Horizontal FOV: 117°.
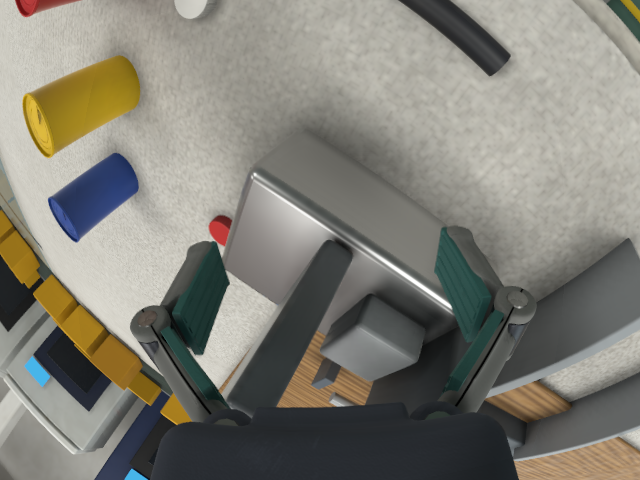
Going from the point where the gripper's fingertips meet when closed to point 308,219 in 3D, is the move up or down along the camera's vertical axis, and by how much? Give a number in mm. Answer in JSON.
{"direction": "up", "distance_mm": 19}

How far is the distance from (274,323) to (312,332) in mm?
18

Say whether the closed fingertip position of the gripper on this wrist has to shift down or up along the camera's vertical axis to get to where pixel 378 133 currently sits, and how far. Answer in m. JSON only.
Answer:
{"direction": "up", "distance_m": 0.080}

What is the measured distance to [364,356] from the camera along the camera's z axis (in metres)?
0.197

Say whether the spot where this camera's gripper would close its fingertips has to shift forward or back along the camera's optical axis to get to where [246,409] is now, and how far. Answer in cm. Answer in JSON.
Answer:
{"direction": "back", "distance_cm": 2.6}

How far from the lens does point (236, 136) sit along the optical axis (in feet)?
0.828

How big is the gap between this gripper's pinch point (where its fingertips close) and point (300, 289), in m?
0.029

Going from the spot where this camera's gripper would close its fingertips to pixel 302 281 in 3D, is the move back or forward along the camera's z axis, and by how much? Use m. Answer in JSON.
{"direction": "forward", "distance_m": 0.022}

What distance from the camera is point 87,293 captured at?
105.3cm

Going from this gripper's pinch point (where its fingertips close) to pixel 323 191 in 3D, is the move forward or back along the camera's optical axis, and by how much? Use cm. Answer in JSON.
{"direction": "forward", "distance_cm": 5.1}

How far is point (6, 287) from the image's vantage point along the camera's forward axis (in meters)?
2.731

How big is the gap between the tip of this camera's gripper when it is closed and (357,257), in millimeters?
52

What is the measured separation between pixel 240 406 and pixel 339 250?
0.332 feet

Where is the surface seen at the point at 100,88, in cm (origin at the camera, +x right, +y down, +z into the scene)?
(-20.3, -14.0, 21.5)

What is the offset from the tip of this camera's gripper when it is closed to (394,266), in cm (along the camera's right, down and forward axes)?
(4.0, 0.9, 4.4)

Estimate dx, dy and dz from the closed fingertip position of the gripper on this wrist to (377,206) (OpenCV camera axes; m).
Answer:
(0.033, -0.029, 0.065)

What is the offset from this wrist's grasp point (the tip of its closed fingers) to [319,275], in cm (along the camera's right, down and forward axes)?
(-0.5, 1.2, 2.7)

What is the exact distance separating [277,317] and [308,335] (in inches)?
0.66

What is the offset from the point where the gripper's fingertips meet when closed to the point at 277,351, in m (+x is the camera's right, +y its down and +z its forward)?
(-0.023, 0.042, -0.006)

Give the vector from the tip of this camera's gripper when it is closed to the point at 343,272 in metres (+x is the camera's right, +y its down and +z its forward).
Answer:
(0.009, 0.011, 0.035)
